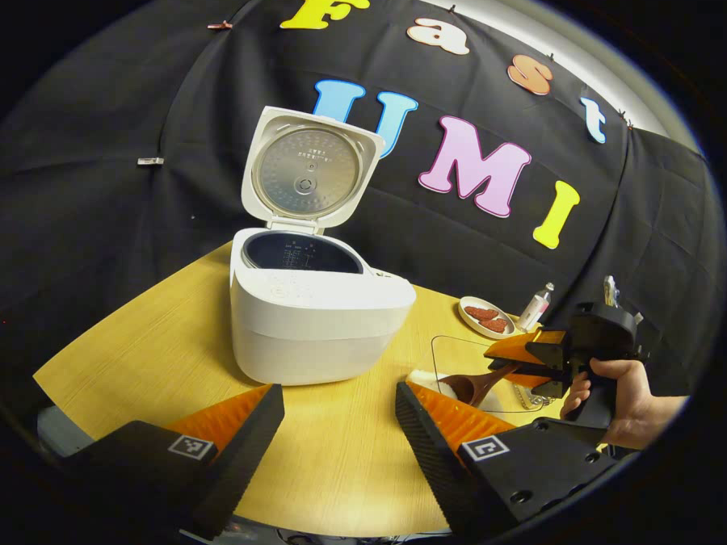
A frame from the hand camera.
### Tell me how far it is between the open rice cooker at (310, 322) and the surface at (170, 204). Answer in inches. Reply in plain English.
The open rice cooker at (310, 322) and the surface at (170, 204) sit about 32 inches from each other.

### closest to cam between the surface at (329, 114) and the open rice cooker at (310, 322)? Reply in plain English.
Out of the surface at (329, 114) and the open rice cooker at (310, 322), closest to the camera is the open rice cooker at (310, 322).

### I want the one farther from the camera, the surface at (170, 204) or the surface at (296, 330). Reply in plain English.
Of the surface at (170, 204) and the surface at (296, 330), the more remote from the camera is the surface at (170, 204).

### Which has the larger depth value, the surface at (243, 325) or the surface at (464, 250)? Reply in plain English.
Between the surface at (243, 325) and the surface at (464, 250), the object deeper in the scene is the surface at (464, 250).

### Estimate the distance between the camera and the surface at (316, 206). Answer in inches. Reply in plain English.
The surface at (316, 206) has a depth from the camera of 19 inches.

